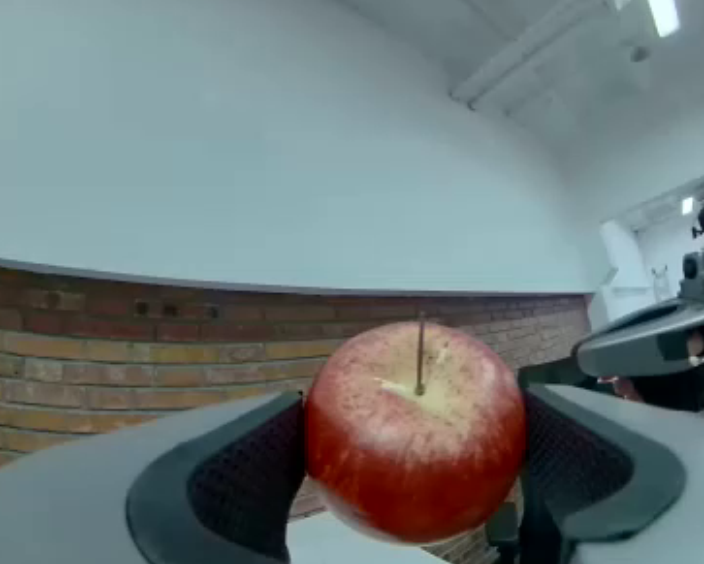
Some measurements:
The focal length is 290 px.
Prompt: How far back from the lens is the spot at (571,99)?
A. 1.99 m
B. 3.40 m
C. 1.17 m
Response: A. 1.99 m

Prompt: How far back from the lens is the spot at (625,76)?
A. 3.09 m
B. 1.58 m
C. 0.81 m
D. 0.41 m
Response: B. 1.58 m

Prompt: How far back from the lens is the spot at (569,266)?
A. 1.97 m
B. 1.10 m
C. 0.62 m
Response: A. 1.97 m

